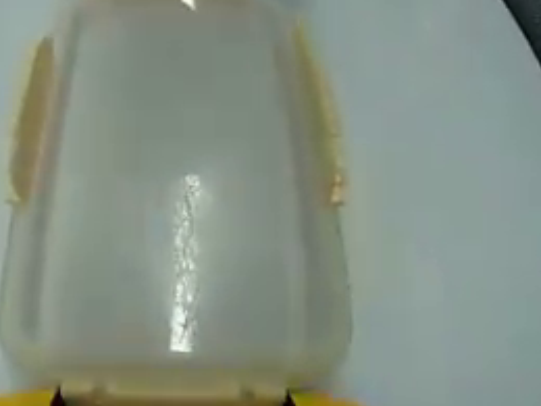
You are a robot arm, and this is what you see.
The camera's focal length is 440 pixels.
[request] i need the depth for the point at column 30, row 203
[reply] 13.3 cm.
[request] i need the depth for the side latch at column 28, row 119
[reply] 14.8 cm.
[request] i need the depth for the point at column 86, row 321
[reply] 11.9 cm.
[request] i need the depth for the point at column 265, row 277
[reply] 13.6 cm.
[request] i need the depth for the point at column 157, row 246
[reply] 13.3 cm.
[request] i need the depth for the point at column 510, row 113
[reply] 20.9 cm.
